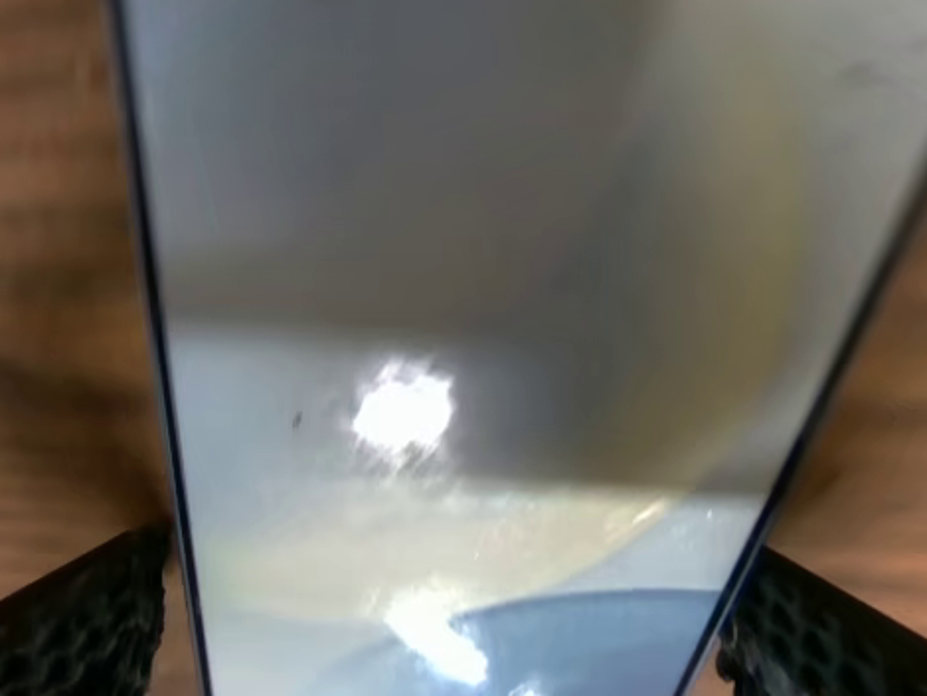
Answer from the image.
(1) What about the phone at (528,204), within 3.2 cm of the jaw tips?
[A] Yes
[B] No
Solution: [B]
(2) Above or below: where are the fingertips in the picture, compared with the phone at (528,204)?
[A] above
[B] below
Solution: [B]
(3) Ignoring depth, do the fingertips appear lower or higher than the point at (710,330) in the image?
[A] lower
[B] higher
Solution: [A]
